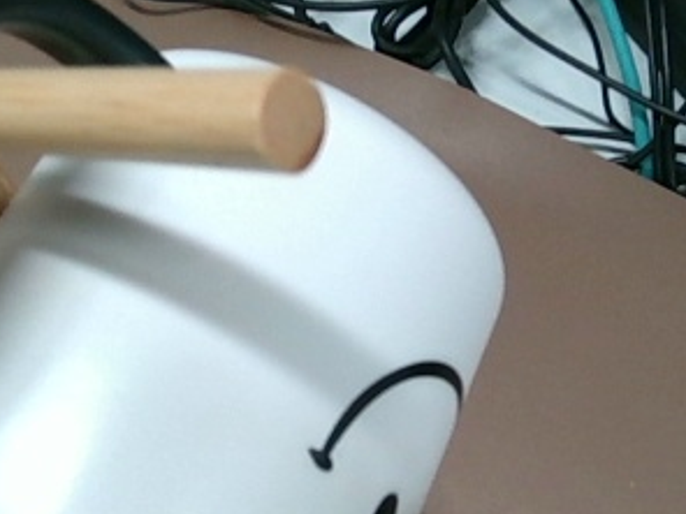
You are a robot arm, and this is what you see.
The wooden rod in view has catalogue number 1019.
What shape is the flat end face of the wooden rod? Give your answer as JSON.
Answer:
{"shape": "round"}
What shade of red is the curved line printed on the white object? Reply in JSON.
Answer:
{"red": false, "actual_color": "black"}
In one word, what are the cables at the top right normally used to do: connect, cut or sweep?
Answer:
Connect
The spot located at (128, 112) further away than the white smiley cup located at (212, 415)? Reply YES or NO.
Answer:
NO
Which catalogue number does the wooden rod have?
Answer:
Number 1019
